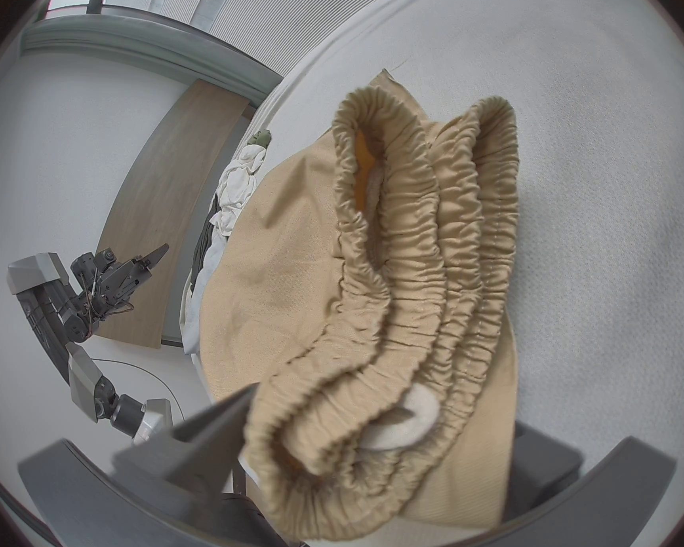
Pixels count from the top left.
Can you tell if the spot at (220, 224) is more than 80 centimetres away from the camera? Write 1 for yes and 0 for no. 0
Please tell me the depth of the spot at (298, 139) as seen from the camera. 27.9 centimetres.
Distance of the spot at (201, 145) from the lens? 85.8 centimetres.
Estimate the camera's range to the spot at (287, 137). 32.5 centimetres.
